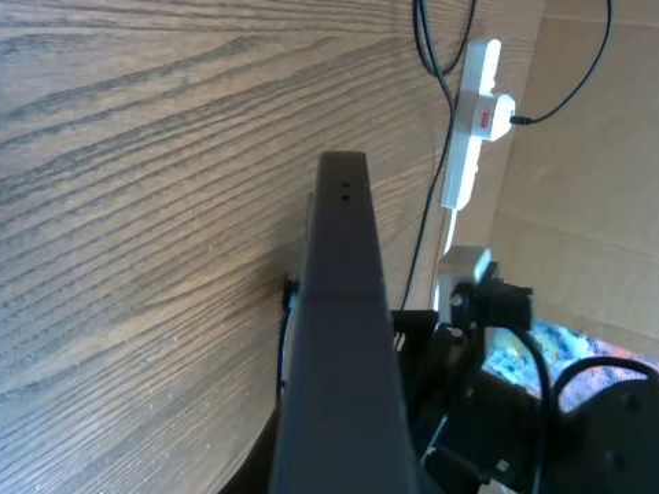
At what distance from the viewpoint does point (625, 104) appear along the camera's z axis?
757mm

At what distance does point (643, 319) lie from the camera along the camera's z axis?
0.86m

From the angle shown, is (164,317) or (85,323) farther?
(164,317)

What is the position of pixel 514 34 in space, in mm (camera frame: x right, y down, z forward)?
(274, -315, 651)

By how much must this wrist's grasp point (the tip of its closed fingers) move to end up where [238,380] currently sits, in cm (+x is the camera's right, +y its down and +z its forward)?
(-6.3, 5.7, 21.0)

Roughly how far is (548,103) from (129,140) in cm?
83.6

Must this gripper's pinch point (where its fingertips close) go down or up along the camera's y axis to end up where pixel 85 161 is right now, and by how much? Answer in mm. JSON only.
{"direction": "up", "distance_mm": 67}

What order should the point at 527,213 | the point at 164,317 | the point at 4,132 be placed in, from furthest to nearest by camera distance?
the point at 527,213, the point at 164,317, the point at 4,132

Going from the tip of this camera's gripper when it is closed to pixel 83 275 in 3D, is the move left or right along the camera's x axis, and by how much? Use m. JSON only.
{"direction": "left", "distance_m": 0.103}

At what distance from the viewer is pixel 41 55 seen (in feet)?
0.49

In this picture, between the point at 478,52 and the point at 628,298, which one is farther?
the point at 628,298

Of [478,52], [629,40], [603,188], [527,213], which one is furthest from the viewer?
[527,213]

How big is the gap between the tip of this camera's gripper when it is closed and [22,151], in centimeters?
13.8

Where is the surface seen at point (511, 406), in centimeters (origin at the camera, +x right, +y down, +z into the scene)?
(10.6, 9.3, 25.5)

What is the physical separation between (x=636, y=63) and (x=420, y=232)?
1.731ft

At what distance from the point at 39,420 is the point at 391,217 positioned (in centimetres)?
33.9

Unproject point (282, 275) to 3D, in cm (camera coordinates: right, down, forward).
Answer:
(-3.3, 2.0, 31.2)

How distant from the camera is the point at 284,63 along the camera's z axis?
25.1 centimetres

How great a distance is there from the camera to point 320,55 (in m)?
0.28

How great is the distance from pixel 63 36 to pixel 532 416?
0.28 meters

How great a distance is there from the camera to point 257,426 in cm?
34.6

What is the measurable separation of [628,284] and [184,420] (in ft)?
2.92

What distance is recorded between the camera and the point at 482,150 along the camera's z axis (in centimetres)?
69.3

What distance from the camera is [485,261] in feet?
0.85

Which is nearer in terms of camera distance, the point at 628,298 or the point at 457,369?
the point at 457,369

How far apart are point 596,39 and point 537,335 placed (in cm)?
61.4

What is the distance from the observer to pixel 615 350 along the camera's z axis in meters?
0.91
